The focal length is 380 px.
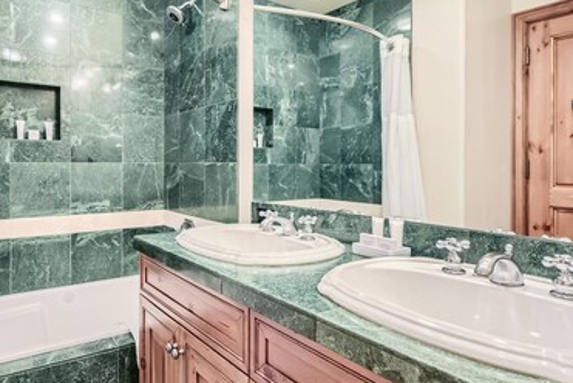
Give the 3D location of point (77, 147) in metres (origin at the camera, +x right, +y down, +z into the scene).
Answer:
(-1.27, -0.27, 2.09)

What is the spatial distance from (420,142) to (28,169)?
1.99 meters

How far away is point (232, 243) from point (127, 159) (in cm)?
116

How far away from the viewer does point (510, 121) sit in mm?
1125

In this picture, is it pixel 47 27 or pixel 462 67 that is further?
pixel 47 27

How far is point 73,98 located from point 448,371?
2.24 meters

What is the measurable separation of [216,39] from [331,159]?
93 cm

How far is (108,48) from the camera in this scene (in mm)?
2168

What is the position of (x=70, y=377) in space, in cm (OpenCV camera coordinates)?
(-90, 77, 146)

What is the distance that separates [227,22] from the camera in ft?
6.00

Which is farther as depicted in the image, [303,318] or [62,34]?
[62,34]

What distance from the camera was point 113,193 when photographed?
226 centimetres

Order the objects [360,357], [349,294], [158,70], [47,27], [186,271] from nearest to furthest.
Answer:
[360,357], [349,294], [186,271], [47,27], [158,70]

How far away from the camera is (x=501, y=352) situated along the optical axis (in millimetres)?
625

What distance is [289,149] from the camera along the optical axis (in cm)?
171

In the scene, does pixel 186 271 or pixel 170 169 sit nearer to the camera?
pixel 186 271

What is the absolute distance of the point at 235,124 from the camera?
1793 millimetres

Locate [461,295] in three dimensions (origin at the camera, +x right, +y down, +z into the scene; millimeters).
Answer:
(403, 245, 1000)

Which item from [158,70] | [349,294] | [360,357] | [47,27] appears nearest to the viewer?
[360,357]

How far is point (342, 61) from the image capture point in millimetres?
1508

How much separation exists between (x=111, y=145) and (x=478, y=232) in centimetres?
200

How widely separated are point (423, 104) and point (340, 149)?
355 millimetres

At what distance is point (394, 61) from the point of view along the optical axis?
53.0 inches
